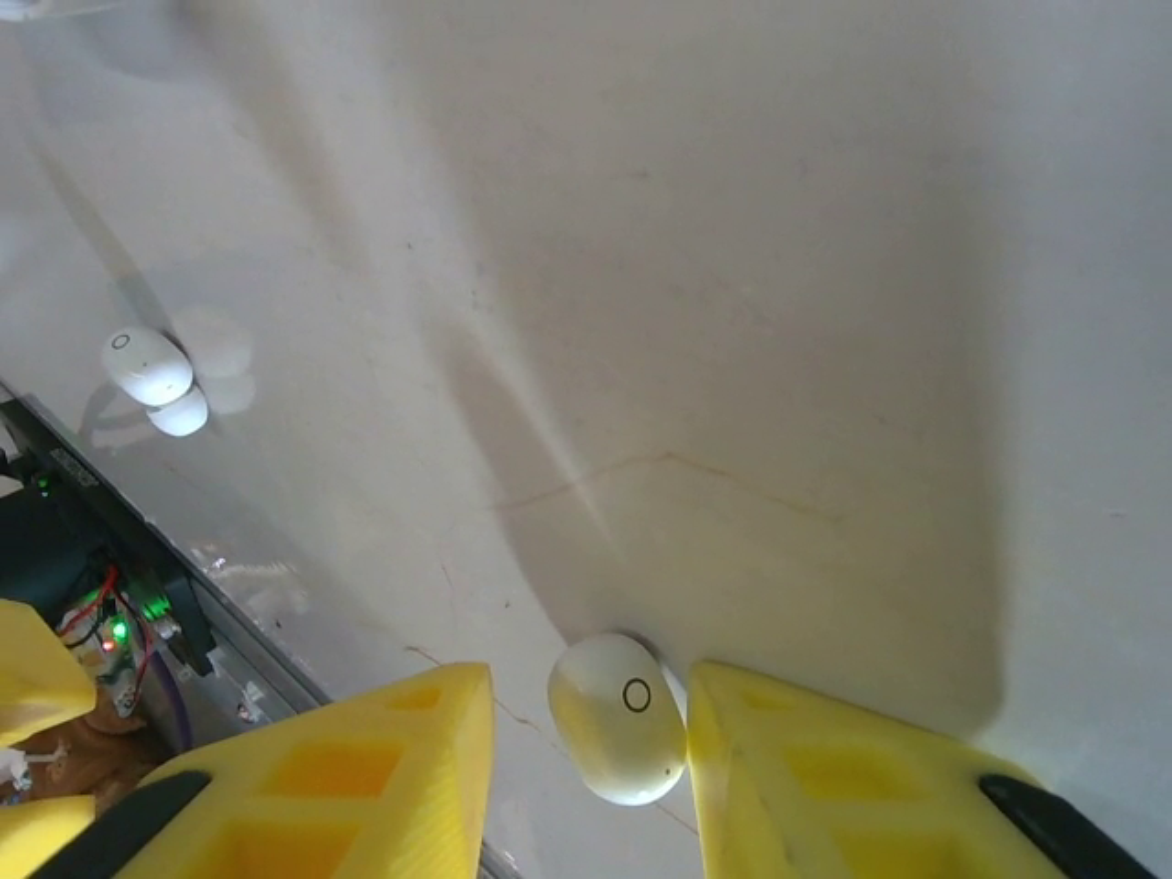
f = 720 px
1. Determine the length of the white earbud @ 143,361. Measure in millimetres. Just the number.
20
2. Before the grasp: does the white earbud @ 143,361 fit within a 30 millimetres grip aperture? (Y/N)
Y.
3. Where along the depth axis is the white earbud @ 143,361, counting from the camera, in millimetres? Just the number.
159
